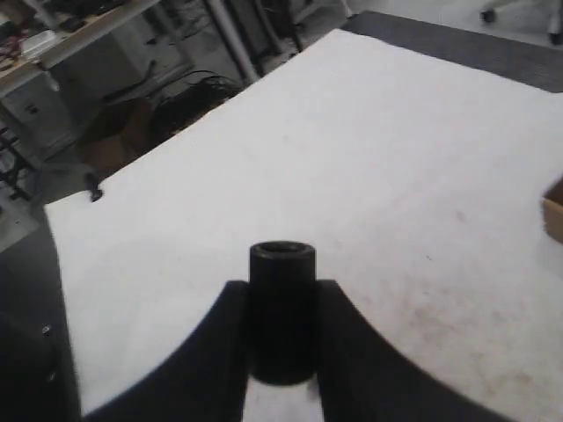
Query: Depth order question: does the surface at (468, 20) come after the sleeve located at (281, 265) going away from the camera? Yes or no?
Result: yes
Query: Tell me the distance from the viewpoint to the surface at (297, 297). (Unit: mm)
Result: approximately 106 millimeters
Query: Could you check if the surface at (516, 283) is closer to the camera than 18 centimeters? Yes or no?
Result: no
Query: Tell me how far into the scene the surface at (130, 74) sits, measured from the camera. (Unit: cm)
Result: approximately 289.3 centimeters
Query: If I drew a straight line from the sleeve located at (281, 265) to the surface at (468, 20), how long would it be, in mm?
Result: approximately 2120 millimeters
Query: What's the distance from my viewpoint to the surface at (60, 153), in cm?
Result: approximately 278.3 centimeters
